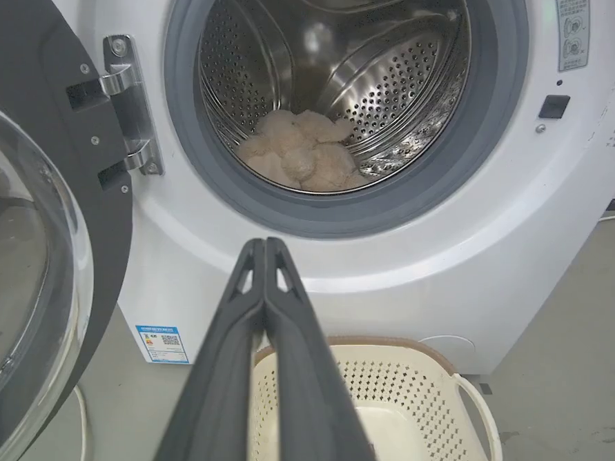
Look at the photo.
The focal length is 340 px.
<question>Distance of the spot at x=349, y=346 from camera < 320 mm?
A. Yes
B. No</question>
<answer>B. No</answer>
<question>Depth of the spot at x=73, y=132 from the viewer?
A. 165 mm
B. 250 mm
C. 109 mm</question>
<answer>B. 250 mm</answer>
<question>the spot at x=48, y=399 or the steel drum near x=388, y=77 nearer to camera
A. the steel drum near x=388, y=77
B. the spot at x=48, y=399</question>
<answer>B. the spot at x=48, y=399</answer>
